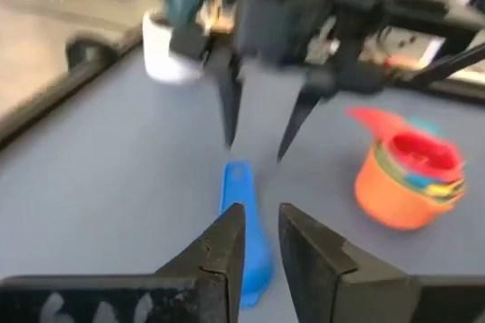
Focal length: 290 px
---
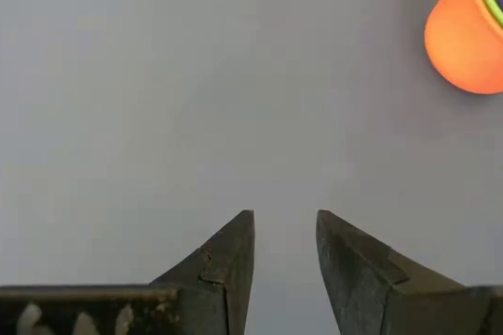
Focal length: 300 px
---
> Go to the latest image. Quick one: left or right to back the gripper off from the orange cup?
left
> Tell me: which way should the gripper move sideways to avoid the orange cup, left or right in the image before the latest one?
left
